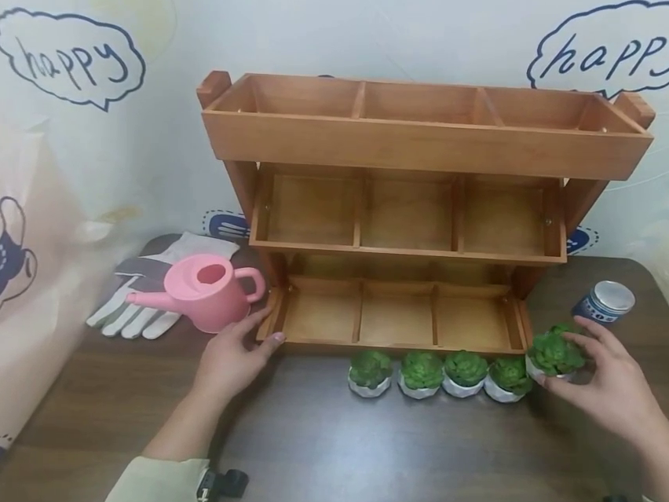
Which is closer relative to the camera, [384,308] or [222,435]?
[222,435]

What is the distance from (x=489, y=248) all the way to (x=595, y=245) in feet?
1.096

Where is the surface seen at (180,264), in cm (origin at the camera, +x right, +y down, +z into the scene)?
(-23.2, 2.3, 59.9)

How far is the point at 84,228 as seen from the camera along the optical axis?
0.671 meters

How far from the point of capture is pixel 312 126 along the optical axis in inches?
13.02

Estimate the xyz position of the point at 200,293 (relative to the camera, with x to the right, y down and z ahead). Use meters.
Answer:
(-0.191, 0.068, 0.562)

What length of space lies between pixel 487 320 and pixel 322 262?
32.9cm

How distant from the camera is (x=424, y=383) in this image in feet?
1.644

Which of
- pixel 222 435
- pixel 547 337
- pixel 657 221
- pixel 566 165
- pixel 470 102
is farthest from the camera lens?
pixel 657 221

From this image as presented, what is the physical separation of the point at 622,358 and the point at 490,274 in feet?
1.018

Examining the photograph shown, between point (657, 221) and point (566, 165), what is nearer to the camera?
point (566, 165)

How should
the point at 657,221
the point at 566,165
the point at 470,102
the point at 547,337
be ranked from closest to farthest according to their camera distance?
the point at 566,165, the point at 470,102, the point at 547,337, the point at 657,221

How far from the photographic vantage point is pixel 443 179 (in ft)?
1.638

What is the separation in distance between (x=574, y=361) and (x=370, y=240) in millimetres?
322

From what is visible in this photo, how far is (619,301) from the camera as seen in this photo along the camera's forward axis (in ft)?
1.732

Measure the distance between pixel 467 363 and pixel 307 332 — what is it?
10.63 inches

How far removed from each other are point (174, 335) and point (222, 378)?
0.220 meters

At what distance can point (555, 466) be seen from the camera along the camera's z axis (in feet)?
1.509

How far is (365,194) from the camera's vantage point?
20.77 inches

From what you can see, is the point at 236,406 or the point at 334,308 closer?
the point at 236,406

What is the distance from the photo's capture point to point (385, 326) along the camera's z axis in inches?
24.70

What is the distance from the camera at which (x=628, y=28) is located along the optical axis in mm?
350

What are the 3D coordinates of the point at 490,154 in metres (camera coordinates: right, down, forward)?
(0.141, -0.098, 0.320)
